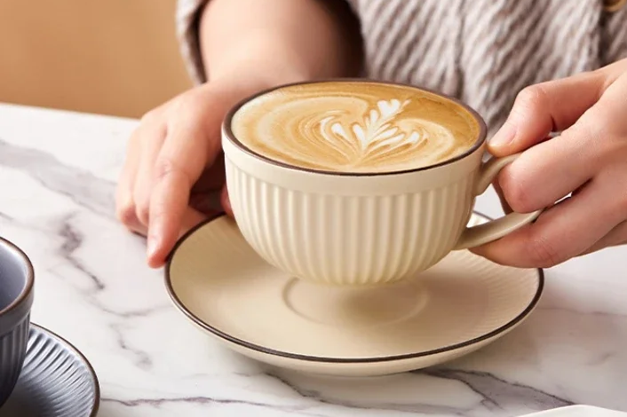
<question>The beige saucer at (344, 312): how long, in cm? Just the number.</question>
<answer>15.1</answer>
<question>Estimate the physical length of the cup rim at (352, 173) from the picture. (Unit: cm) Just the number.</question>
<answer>10.8</answer>
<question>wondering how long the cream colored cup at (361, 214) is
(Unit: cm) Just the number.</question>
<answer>12.1</answer>
